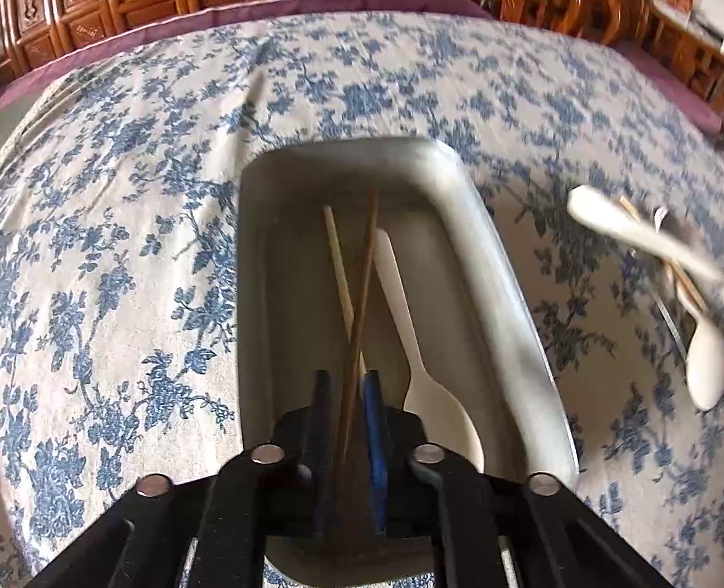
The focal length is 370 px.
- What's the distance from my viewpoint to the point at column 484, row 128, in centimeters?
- It's about 30.4 centimeters away.
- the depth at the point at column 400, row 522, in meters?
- Approximately 0.069 meters.
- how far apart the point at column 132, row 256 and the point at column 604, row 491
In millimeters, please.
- roughly 331 millimeters
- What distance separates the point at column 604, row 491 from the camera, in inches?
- It's about 6.2 inches away.
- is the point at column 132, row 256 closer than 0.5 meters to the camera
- Yep.
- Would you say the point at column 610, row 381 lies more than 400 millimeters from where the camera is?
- Nope.
